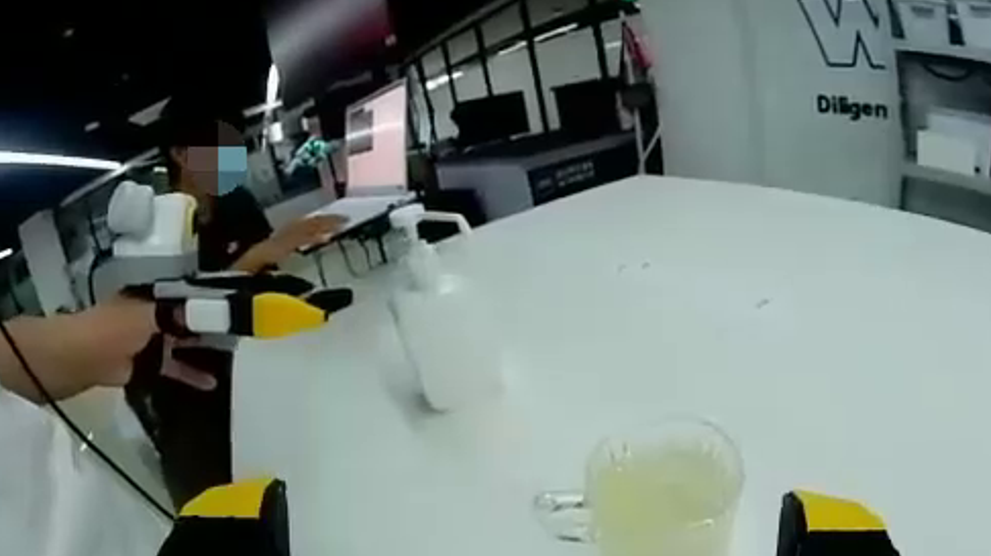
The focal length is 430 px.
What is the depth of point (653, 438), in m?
0.227
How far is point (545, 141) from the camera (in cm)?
294.3
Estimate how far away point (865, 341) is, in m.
0.354
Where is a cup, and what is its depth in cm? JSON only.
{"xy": [665, 481], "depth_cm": 20.3}
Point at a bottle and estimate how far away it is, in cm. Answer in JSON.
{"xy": [439, 310], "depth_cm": 38.5}
